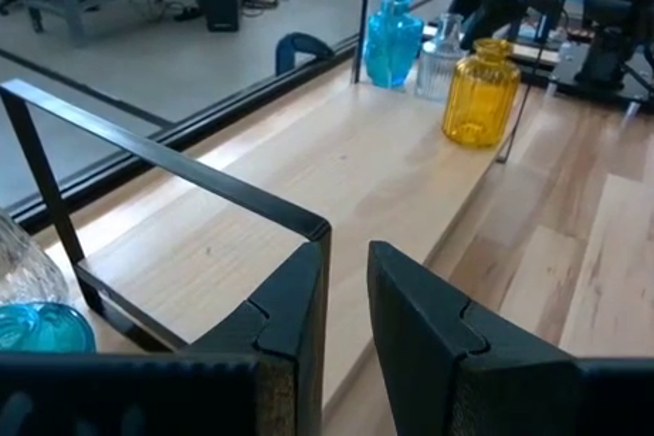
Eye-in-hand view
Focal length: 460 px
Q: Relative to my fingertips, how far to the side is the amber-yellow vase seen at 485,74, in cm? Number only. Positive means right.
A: 15.6
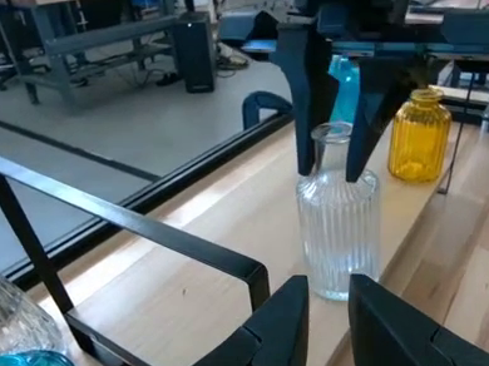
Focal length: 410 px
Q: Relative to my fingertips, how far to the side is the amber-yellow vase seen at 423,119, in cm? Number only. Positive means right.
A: 12.4
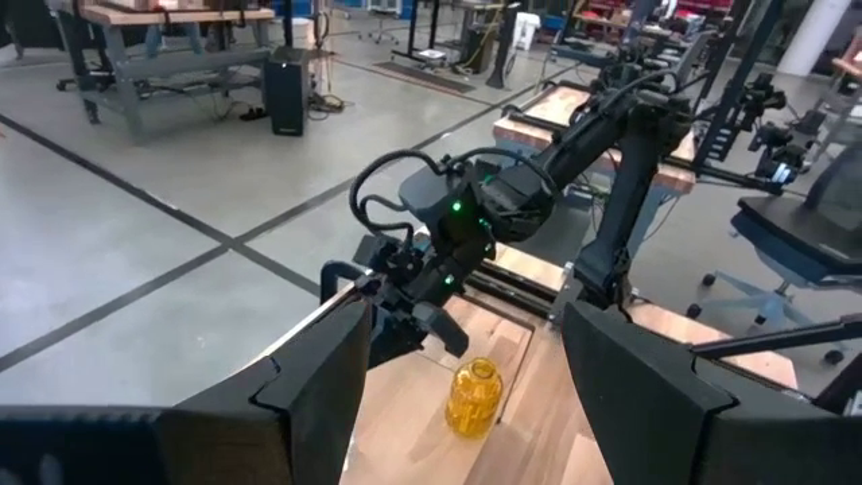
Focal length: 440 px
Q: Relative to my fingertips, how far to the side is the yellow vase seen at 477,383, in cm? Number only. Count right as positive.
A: 4.0
